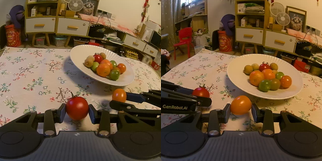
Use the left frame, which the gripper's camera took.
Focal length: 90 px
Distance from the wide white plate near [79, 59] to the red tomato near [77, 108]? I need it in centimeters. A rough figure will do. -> Around 17cm.
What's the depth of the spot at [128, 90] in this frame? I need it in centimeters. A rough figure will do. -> 25cm.
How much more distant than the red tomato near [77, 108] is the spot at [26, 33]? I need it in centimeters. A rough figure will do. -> Looks like 74cm.
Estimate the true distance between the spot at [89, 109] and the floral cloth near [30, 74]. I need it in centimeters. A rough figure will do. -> It comes to 18cm.
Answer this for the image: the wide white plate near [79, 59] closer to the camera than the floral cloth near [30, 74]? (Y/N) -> N
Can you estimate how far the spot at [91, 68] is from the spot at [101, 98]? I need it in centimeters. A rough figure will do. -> It's about 10cm.
